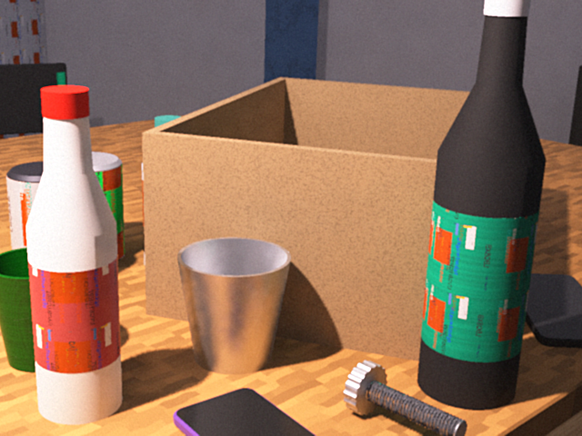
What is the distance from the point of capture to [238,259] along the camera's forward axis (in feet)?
2.290

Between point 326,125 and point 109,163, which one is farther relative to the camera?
point 326,125

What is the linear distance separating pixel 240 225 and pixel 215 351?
114 mm

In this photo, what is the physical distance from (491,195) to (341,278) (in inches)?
6.59

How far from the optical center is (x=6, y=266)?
2.166ft

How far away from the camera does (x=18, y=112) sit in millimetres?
2740

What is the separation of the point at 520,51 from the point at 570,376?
27.5cm

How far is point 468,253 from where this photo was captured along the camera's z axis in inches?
22.84

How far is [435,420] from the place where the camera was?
0.557m

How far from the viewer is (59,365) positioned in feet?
1.844

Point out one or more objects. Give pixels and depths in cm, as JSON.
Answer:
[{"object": "bottle", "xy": [73, 272], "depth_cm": 54.1}, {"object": "phone", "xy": [568, 315], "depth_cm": 76.5}, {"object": "bolt", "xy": [376, 393], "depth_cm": 58.7}]

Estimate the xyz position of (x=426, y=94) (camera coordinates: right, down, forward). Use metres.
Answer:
(0.162, -0.149, 0.990)

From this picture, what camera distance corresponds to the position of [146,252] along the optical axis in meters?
0.736

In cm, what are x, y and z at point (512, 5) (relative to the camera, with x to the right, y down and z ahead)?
(14.7, -14.1, 54.7)

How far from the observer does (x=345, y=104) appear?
1023 millimetres

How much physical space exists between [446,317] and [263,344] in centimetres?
14.7

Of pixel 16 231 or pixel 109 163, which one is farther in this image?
pixel 109 163
